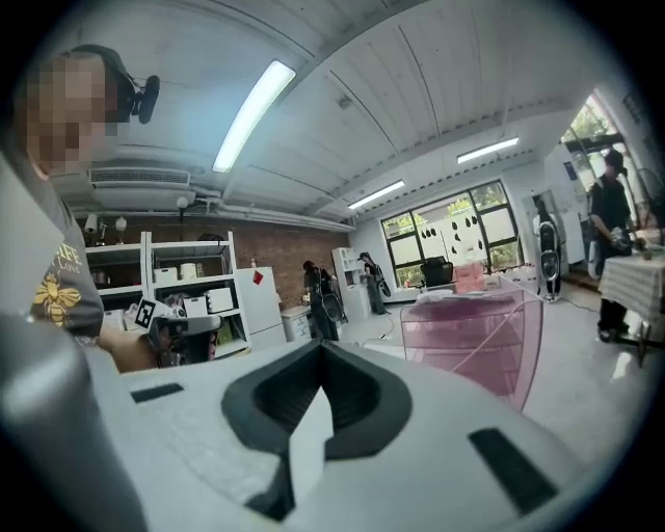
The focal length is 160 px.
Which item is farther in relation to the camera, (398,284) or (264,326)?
(398,284)

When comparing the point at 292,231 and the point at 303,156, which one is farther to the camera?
the point at 292,231

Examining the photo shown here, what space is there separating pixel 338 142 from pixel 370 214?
9.762 feet

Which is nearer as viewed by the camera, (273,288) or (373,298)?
(273,288)

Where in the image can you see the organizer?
(487, 334)

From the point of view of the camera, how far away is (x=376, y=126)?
1.532 meters

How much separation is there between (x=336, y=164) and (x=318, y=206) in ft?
3.952

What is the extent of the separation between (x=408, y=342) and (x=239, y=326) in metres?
2.150

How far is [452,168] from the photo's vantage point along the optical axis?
2.563 m

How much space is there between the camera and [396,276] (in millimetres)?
4475

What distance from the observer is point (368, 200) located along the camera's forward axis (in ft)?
9.482

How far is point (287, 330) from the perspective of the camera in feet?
7.932

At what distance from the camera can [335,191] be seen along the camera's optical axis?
9.912 ft

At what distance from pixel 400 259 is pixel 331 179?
3081 mm

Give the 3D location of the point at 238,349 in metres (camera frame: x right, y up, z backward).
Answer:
(-1.012, -0.985, -1.605)

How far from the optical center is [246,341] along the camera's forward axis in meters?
1.694

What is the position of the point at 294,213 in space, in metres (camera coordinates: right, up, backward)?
(-0.715, 1.304, -3.691)

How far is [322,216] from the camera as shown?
14.010 feet
